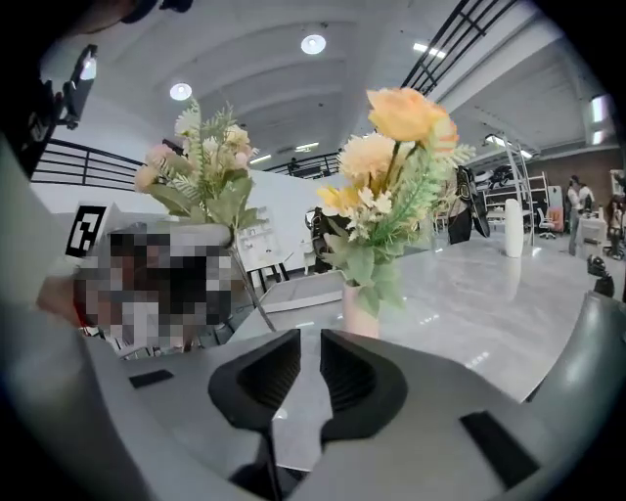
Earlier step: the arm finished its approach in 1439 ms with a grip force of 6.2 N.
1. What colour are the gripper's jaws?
The gripper's jaws are black.
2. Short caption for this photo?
Gripper facing flowers in a bright workspace
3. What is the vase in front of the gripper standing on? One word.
Table
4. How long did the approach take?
The approach took 1439 ms.
5. Give the depth of the small pink vase at pixel 360,309 relative to the camera. Answer in cm.
approx. 19.0 cm
